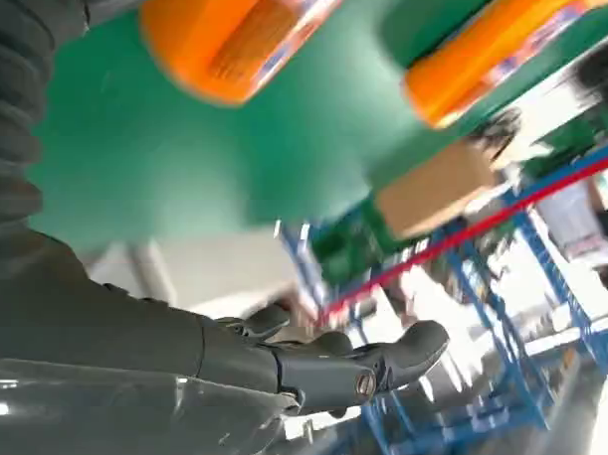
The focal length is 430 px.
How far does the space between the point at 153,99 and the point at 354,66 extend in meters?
0.200

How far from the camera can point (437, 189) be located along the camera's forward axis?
87.9 cm

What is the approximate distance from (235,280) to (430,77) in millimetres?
1208

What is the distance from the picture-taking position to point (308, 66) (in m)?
0.408

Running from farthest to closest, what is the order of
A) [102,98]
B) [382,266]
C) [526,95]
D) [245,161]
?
[382,266]
[526,95]
[245,161]
[102,98]

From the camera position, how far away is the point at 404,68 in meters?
0.486

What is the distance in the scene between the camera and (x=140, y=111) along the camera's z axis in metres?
0.371

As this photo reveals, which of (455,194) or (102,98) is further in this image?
(455,194)

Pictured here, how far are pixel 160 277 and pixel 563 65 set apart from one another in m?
1.221

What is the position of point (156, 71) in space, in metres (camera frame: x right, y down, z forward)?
(-0.110, -0.118, 0.334)

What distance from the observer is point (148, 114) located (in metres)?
0.378

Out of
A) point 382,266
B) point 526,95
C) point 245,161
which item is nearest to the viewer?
point 245,161

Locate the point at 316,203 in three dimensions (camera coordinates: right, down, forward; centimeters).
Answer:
(2.7, -4.6, 82.3)

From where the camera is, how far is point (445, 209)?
2.878ft

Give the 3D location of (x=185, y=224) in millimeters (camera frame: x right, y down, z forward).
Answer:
(-171, -5, 643)

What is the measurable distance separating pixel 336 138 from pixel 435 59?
173mm

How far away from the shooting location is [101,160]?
1.352 ft

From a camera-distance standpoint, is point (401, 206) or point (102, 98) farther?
point (401, 206)

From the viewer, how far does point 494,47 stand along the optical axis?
0.414 metres

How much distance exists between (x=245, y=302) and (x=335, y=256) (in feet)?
5.450

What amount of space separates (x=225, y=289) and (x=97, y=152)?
114.9cm

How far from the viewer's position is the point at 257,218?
0.756 m

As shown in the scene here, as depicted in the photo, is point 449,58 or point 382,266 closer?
point 449,58
